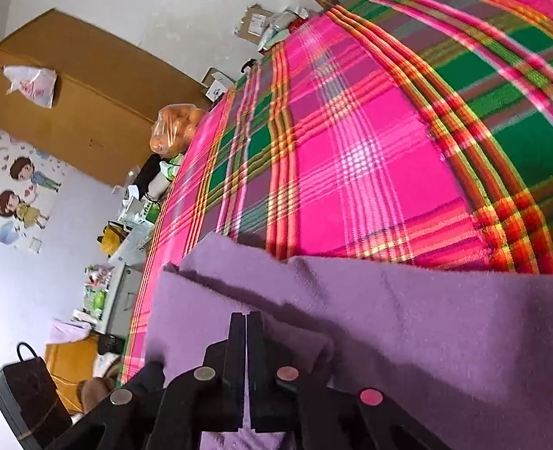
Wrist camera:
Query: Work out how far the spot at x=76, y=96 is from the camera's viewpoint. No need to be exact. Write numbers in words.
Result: One hundred two centimetres.
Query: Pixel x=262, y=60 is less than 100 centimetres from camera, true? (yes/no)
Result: Yes.
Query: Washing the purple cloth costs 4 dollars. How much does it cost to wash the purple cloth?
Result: It costs 4 dollars to wash the purple cloth.
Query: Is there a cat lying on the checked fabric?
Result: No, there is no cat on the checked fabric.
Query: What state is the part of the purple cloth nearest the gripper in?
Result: Folded over and rumpled
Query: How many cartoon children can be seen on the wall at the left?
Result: Two cartoon children can be seen on the wall.
